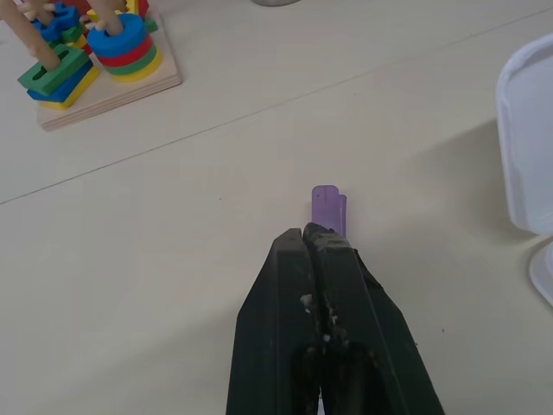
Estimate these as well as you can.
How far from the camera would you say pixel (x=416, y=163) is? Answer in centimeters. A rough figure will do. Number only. 23
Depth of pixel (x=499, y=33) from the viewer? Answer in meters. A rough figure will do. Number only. 0.29
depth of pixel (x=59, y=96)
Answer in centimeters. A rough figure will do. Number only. 29
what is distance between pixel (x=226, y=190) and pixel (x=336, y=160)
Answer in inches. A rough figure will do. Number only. 3
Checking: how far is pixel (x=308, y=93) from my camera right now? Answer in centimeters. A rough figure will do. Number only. 28
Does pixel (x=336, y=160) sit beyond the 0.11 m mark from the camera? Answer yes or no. yes
